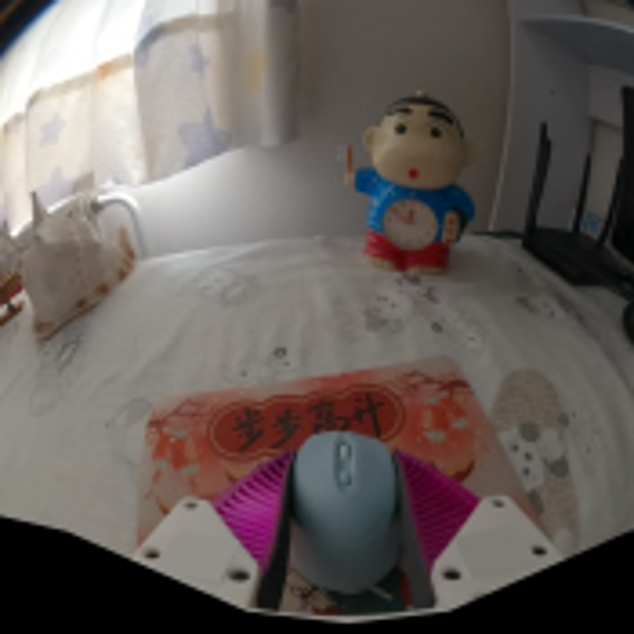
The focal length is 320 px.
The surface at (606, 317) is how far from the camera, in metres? About 0.301m.
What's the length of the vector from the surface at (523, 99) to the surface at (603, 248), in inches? About 14.1in.
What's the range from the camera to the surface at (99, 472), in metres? About 0.177m.
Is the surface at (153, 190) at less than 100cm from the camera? Yes.
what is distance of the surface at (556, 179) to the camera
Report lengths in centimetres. About 54.6cm.
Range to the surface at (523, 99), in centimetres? About 43.6cm.
